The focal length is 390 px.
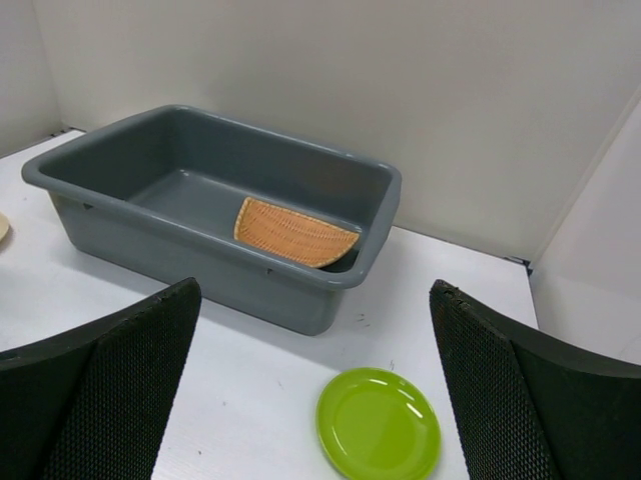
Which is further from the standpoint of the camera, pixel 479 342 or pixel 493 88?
pixel 493 88

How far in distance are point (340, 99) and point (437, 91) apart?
0.179 m

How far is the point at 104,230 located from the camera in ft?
1.841

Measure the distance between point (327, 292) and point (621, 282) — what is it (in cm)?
39.5

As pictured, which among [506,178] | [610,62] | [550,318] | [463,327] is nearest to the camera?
[463,327]

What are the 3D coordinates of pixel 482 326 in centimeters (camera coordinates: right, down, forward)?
(3.8, 2.2, 9.8)

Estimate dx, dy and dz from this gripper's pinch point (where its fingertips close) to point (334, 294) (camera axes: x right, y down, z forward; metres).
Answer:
(0.012, 0.053, 0.350)

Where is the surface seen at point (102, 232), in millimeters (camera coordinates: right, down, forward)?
(-329, -7, 565)

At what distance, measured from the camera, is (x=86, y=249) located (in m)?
0.614

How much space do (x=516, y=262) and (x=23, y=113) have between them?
1.149 metres

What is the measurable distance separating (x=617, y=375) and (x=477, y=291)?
2.284 feet

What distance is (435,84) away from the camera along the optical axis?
68.1 centimetres

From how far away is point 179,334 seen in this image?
12.9cm

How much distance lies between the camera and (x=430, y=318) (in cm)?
63.9

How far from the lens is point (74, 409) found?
0.077 metres

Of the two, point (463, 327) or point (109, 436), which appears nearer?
point (109, 436)

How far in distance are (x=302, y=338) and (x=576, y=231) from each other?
20.10 inches

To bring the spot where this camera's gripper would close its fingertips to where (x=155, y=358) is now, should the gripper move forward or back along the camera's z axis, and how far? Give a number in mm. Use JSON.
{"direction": "back", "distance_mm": 38}

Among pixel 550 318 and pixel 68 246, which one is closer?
pixel 68 246

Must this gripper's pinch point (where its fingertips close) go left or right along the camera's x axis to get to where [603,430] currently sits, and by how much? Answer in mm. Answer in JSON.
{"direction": "right", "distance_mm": 45}

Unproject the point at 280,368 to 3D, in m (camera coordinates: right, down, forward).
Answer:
(-0.064, 0.174, 0.520)

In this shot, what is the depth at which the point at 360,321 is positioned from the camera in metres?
0.610

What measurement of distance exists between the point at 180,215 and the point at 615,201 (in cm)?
73.3

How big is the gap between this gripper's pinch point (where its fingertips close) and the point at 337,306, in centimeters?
40.4

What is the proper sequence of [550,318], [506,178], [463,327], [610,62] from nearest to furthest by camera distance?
[463,327], [610,62], [550,318], [506,178]

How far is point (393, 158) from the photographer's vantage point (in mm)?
782

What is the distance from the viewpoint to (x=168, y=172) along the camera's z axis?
84.0cm
